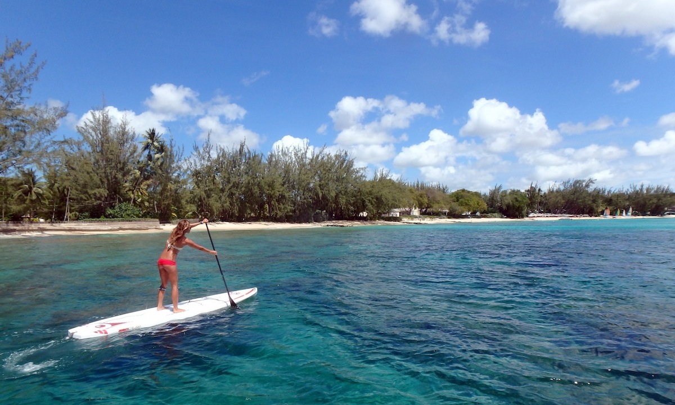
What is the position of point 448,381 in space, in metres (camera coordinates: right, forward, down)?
(1.80, 6.17, 2.90)

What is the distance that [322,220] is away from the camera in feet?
209

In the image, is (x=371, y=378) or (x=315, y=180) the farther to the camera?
(x=315, y=180)

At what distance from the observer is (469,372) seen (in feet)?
21.0

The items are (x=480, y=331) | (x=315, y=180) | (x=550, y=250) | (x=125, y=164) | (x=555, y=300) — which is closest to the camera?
(x=480, y=331)

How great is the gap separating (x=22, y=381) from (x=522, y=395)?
7.86 m

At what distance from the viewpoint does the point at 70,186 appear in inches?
1590

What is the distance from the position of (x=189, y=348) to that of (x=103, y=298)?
224 inches

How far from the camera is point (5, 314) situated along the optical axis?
388 inches

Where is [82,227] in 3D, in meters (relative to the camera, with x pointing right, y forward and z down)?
(-25.66, 38.28, 2.52)

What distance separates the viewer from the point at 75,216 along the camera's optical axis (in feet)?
139

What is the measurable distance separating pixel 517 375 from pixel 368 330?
130 inches

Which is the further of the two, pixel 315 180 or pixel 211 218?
pixel 315 180

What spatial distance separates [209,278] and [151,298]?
385 centimetres

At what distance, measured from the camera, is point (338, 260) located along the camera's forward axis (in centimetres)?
2062

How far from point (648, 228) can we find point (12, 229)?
79.8m

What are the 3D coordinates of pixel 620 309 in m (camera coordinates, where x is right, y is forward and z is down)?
(7.64, 10.26, 2.89)

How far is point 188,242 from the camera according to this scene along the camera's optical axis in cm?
914

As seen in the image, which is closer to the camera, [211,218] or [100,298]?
[100,298]

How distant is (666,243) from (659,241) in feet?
6.16

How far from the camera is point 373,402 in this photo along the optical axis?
5547mm

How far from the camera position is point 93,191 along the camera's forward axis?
41.1 m

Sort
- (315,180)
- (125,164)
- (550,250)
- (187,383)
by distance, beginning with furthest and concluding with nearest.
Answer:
(315,180) → (125,164) → (550,250) → (187,383)
